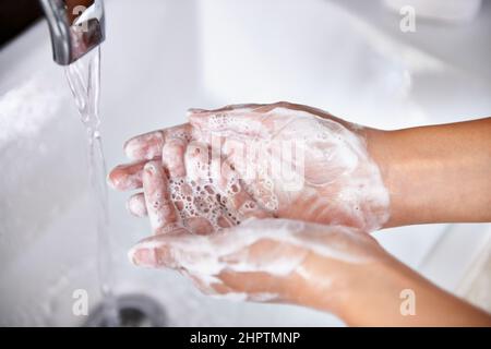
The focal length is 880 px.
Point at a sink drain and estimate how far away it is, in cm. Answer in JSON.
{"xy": [130, 313], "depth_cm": 73.2}
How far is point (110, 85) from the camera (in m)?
0.733
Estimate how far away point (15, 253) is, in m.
0.692
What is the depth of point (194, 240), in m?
0.578
